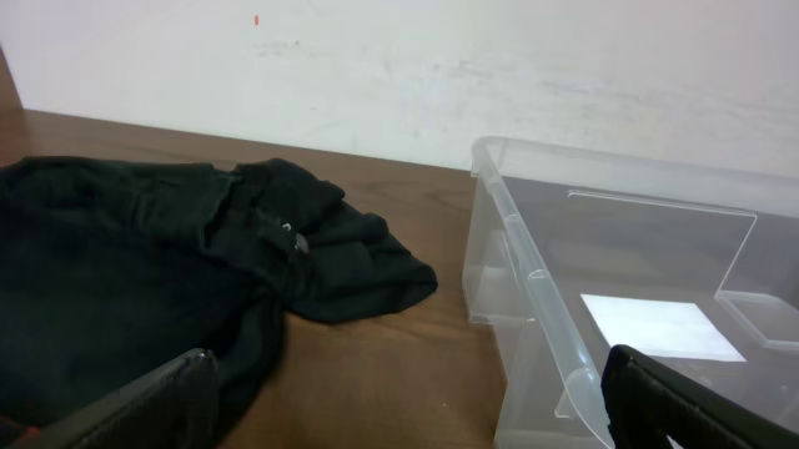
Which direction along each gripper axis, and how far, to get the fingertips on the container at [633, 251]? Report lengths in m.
0.231 m right, 0.127 m down, 0.279 m forward

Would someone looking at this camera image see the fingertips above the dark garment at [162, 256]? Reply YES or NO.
NO

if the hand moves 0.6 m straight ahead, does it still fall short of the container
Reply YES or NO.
NO

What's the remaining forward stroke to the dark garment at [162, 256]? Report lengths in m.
roughly 0.163 m

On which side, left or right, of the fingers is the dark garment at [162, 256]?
left

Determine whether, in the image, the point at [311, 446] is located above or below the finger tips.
below

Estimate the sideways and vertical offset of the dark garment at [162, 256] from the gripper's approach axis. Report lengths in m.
0.161 m left, 0.066 m down

